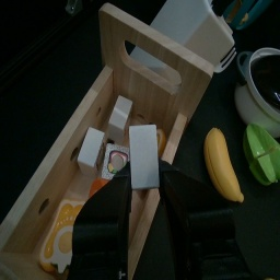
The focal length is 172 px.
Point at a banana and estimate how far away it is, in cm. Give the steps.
Position in the image: (221, 164)
Opposite edges: (208, 171), (231, 164)
Size in pixels = √((231 − 208)² + (171 − 164)²) = 24 px
Actual size ≈ 3.2 cm
Depth = focal length × actual size ÷ size in pixels = 172 × 3.2 ÷ 24 = 22.9 cm
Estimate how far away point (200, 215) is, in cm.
7.3
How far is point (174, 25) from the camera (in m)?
0.213
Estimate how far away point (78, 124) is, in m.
0.179
